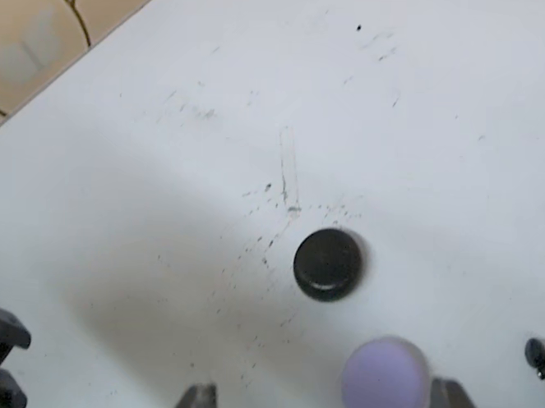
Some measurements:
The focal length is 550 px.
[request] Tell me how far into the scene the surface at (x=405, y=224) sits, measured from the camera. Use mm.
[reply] 410 mm.
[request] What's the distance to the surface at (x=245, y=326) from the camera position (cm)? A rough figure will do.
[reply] 41 cm.
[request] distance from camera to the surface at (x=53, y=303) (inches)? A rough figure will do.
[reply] 18 in.
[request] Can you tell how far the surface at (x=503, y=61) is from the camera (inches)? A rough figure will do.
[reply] 18 in.
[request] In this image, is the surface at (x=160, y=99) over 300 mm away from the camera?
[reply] Yes.
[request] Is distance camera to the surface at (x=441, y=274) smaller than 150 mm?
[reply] No.
